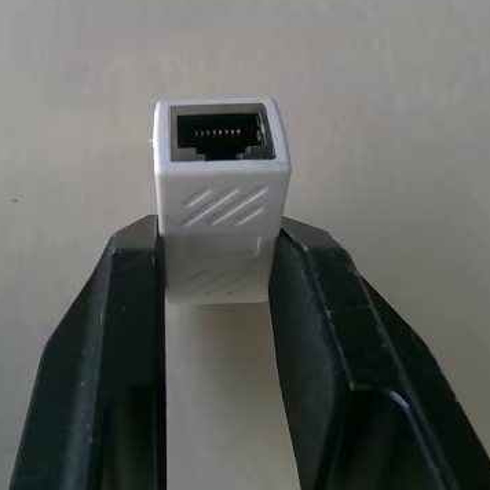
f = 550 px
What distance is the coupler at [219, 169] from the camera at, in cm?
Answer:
I'd estimate 8.2 centimetres.
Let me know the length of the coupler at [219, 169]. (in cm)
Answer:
Around 3.6 centimetres long.
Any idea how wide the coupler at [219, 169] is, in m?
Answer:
It's about 0.020 metres across.
